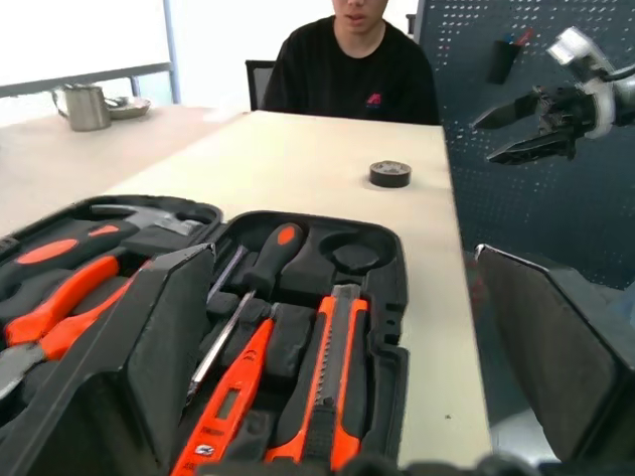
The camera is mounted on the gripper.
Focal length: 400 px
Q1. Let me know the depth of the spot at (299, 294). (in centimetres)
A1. around 26.0 centimetres

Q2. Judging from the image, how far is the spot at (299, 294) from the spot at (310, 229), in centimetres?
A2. around 7.9 centimetres

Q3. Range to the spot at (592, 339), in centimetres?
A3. around 6.4 centimetres

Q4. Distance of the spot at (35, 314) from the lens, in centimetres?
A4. around 21.3 centimetres

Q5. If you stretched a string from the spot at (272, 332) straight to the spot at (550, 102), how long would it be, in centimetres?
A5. around 38.8 centimetres

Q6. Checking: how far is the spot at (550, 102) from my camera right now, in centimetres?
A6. around 41.9 centimetres

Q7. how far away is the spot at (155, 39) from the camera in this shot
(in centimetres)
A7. around 136.6 centimetres

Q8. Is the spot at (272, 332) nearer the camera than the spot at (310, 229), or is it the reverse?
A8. the spot at (272, 332)

